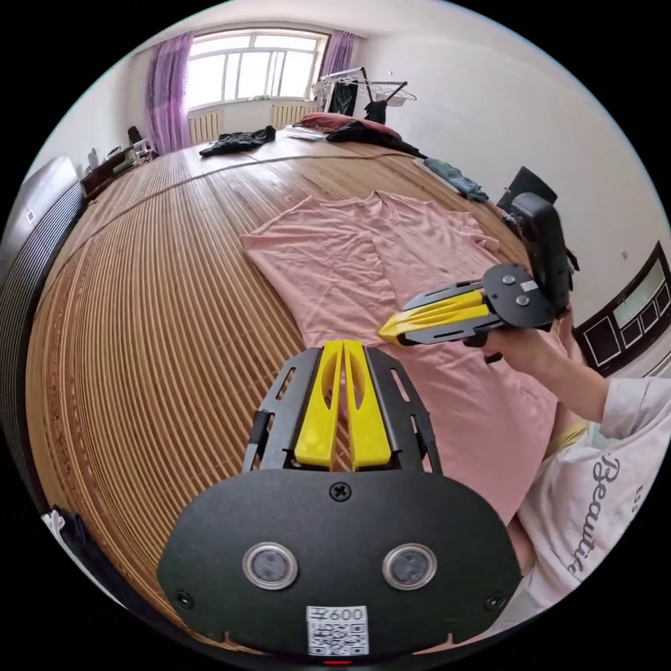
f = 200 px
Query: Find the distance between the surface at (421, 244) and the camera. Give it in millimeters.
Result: ~450 mm
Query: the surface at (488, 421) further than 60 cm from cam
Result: no
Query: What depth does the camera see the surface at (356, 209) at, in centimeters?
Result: ~45.7 cm
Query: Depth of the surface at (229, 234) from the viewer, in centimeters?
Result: ~34.7 cm
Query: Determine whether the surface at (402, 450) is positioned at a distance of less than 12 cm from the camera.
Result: yes
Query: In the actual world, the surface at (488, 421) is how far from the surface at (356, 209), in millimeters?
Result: ~572 mm
